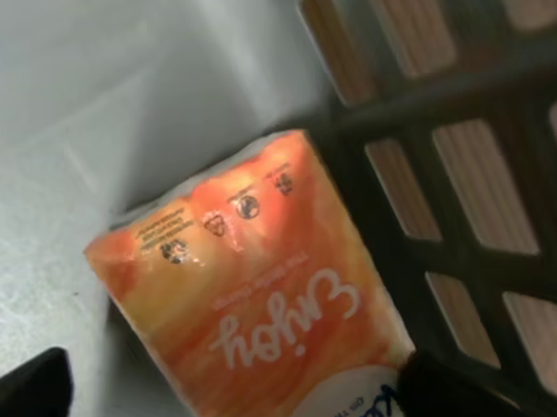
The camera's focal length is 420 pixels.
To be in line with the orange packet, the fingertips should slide 2 mm to the right.
